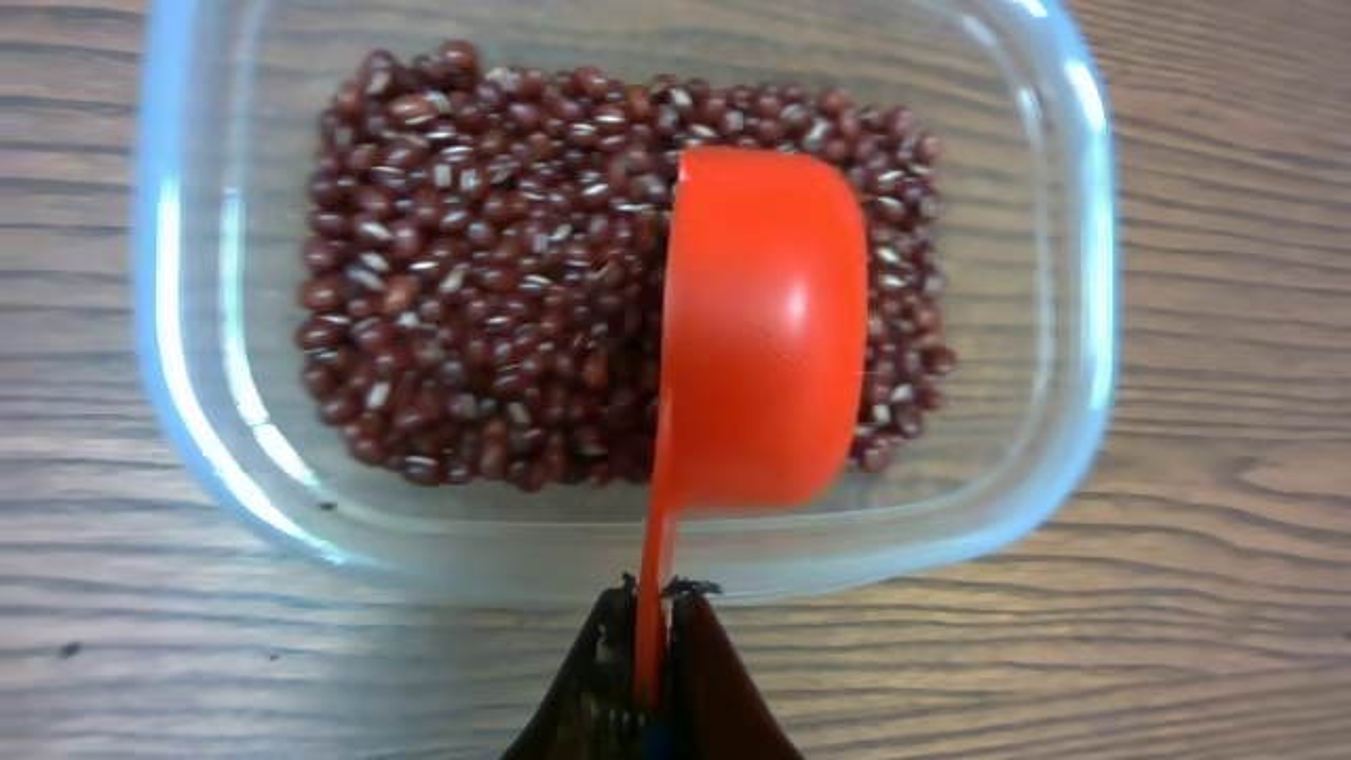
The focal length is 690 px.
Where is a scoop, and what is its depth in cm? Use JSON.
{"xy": [767, 252], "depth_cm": 9.8}
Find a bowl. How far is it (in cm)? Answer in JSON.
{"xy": [982, 62], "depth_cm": 21.4}
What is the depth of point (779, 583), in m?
0.185
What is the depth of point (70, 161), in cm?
14.7
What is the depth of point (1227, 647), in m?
0.228
